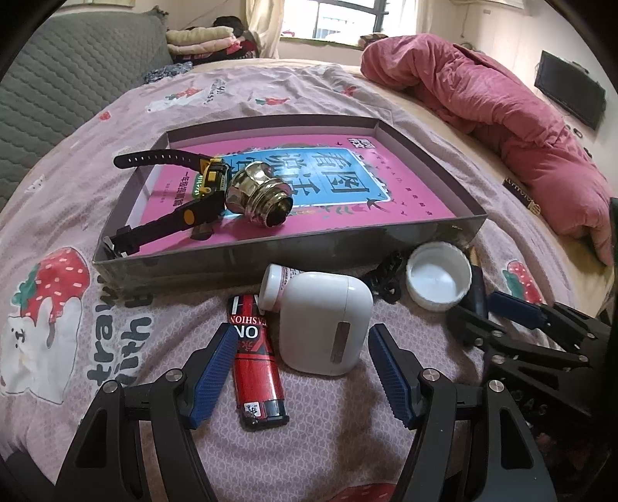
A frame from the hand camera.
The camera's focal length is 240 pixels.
**From the camera, how far is the small white bottle? Use a full sentence.**
From the viewpoint of this photo, the small white bottle is 124 millimeters away.

**I'm checking: the surface at x=136, y=275 further than 270 millimeters from the camera? Yes or no?**
no

**What's the camera's distance to the surface at x=389, y=282? Use a full sentence.**
From the viewpoint of this photo, the surface at x=389, y=282 is 152 millimeters away.

**In the actual world, the brass fitting at x=259, y=197 is how far from the surface at x=364, y=297? Use a full sentence.**
Taking depth into account, the brass fitting at x=259, y=197 and the surface at x=364, y=297 are 89 millimeters apart.

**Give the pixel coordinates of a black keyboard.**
I don't see a black keyboard.

